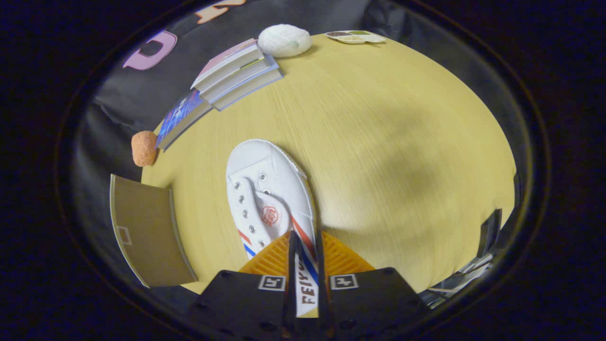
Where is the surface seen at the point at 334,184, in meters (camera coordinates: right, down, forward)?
(0.029, 0.010, 0.166)

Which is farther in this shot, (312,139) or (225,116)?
(225,116)

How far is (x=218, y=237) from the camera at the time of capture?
0.654 feet

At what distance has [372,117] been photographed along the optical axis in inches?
6.70

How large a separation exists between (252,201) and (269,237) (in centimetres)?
4.8

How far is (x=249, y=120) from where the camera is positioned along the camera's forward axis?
0.231 metres

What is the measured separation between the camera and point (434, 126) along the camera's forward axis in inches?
5.58

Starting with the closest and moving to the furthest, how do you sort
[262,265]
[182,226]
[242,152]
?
1. [262,265]
2. [242,152]
3. [182,226]

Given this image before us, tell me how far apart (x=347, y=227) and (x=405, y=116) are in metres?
0.173

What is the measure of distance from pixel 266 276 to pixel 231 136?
0.793 ft

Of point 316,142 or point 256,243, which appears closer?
point 256,243

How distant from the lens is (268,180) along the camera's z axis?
16.4cm

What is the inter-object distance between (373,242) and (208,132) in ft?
1.149

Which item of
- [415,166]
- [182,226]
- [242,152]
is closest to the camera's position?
[415,166]

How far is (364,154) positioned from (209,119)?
32.2 centimetres

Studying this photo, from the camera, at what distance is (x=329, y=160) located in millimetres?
173

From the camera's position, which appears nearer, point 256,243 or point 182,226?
point 256,243

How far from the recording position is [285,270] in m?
0.083

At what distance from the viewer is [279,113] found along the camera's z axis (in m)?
0.215

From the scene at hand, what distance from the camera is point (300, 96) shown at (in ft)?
0.699

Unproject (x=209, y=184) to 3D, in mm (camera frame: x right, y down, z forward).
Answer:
(-163, 15, 224)

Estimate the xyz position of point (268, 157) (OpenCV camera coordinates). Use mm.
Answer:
(-43, -25, 166)
